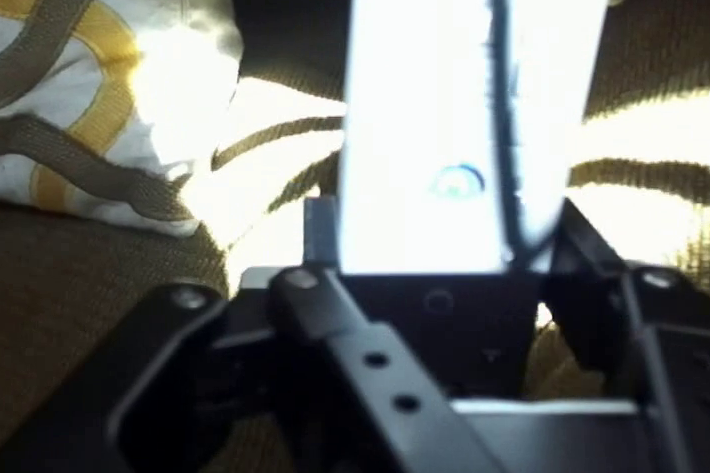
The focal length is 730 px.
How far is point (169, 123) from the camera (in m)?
0.343
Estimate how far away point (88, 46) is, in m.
0.345
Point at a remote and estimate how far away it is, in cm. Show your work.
Pixel: (432, 54)
Edges: (349, 35), (595, 59)
Apparent size = sqrt((595 - 349)^2 + (59 - 35)^2) = 247 px
Real size: about 4.6 cm
Depth = focal length * real size / apparent size = 730 * 4.6 / 247 = 13.6 cm
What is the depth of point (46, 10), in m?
0.339
